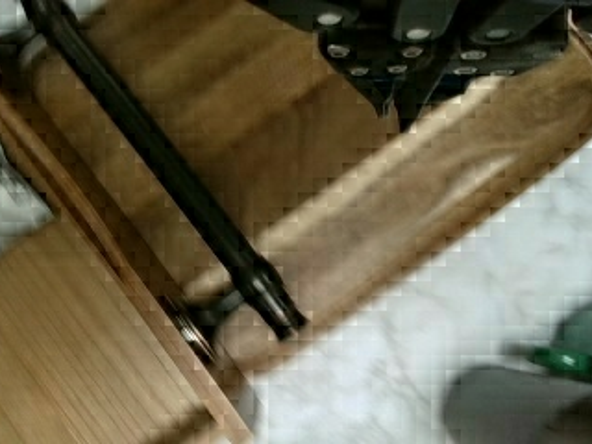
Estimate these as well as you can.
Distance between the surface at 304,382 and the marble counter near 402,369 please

7.4 centimeters

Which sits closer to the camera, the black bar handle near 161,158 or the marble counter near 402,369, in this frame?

the black bar handle

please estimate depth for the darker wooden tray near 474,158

43.7 centimeters

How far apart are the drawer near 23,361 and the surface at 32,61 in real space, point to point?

22.3 centimeters

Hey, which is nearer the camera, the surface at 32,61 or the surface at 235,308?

the surface at 235,308

